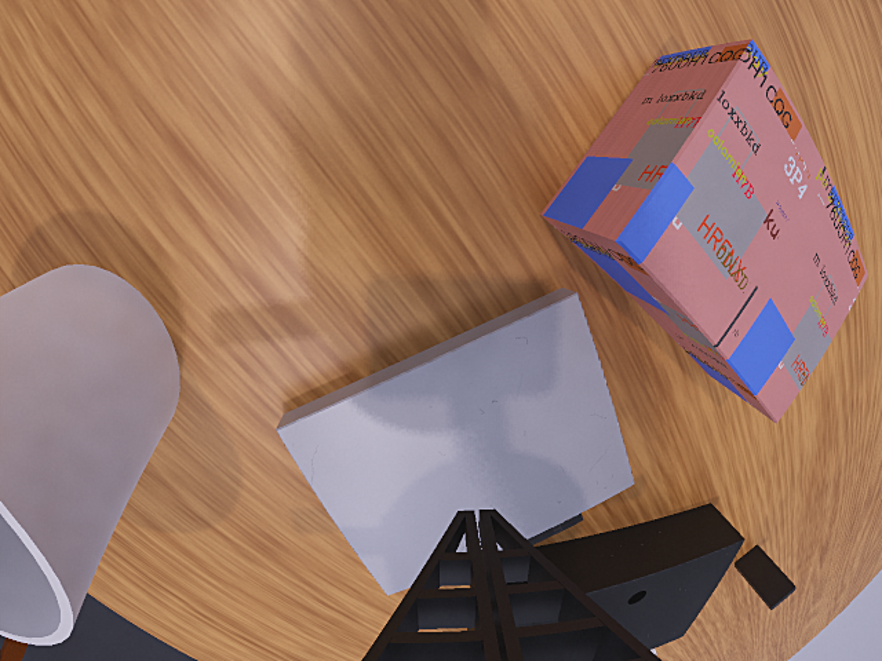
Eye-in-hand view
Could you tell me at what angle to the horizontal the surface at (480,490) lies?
10°
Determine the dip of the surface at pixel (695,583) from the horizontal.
0°
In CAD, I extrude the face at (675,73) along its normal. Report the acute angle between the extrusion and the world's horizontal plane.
0°
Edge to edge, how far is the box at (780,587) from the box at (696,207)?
20.0 cm
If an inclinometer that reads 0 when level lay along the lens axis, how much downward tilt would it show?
66°
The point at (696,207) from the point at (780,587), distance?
29.9 cm
